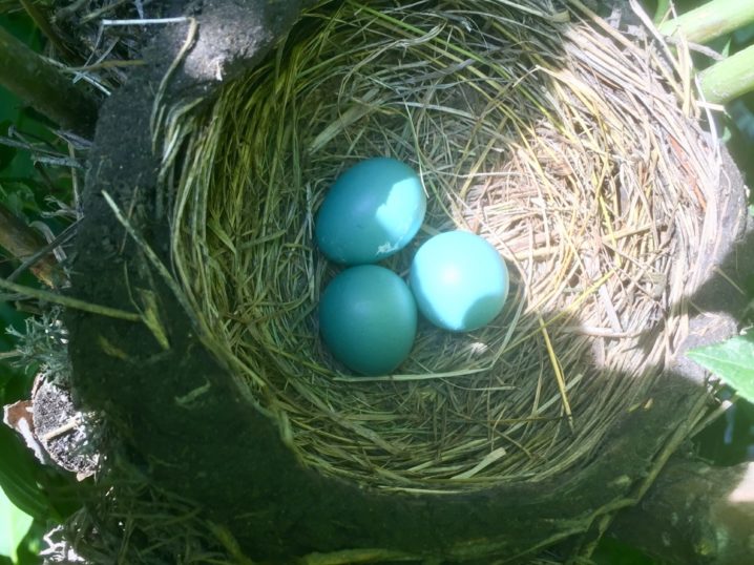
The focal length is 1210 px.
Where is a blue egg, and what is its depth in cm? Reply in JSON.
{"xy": [371, 212], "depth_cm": 26.5}
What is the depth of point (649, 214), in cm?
26.9
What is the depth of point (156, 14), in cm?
22.9
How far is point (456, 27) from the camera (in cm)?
27.6
